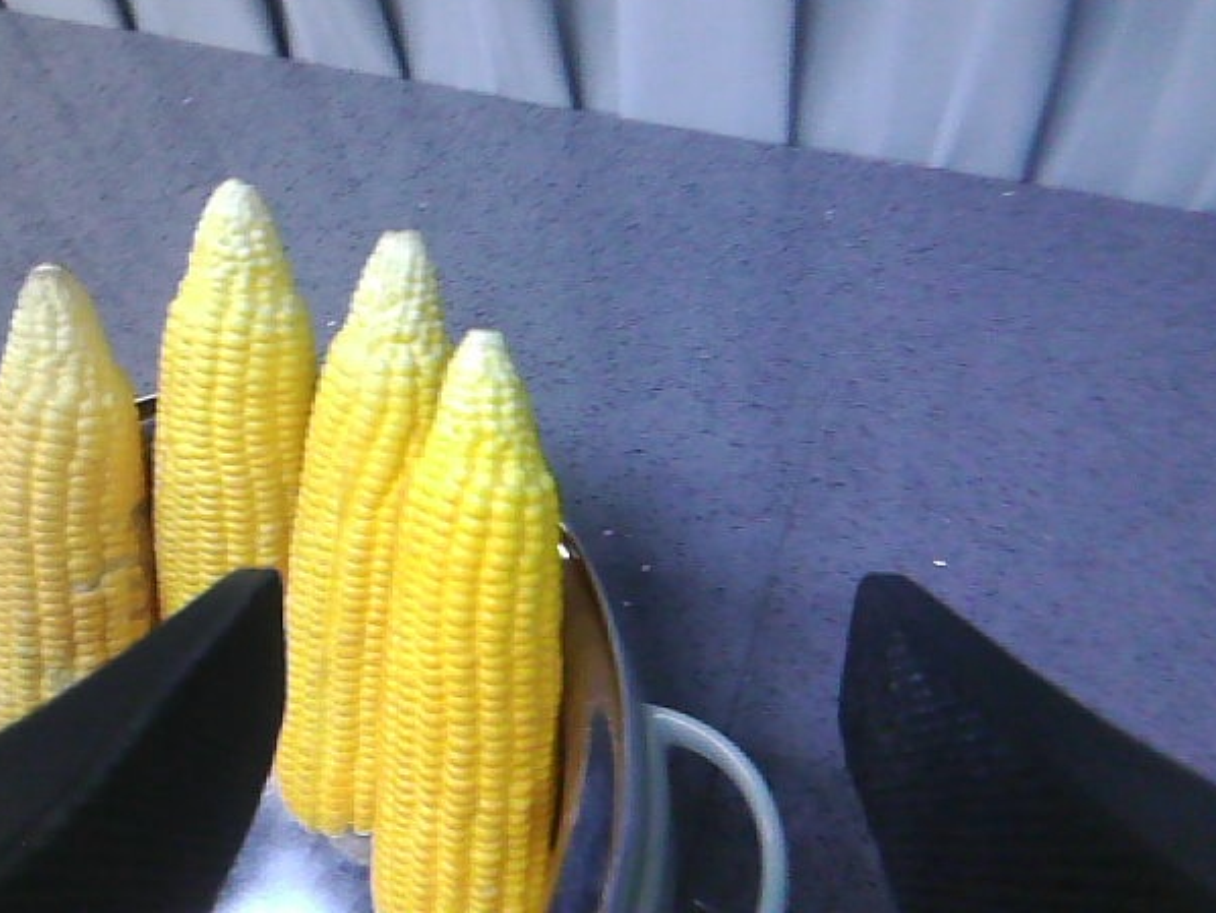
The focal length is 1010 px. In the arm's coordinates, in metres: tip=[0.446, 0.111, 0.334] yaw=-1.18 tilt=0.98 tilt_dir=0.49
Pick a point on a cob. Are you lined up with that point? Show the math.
Cob: pixel (383, 369)
Spot straight below the gripper: (643, 870)
Error right in the picture ≈ -0.062 m
Error up in the picture ≈ 0.113 m
Picture right, in the arm's axes = (cos(yaw), sin(yaw)) = (cos(-1.18), sin(-1.18)) = (0.381, -0.925)
Picture up, in the arm's axes = (-sin(yaw), cos(yaw)) = (0.925, 0.381)
Move = error right · picture right + error up · picture up = -0.062 · (0.381, -0.925) + 0.113 · (0.925, 0.381) = (0.081, 0.100) m
Goal = tip + move = (0.446, 0.111) + (0.081, 0.100) = (0.527, 0.211) m
Distance to move = √(0.081² + 0.100²) = 0.129 m
Lined up (within 0.02 m)? 0.129 ≥ 0.02, so no
